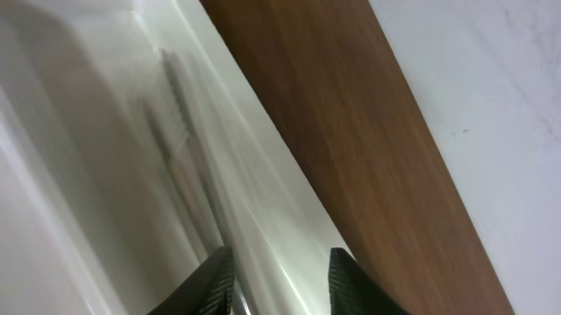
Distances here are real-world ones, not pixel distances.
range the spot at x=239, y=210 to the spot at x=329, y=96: 0.145 metres
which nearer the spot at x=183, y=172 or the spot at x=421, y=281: the spot at x=183, y=172
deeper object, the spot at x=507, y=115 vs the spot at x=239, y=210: the spot at x=507, y=115
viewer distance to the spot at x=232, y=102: 0.169 metres
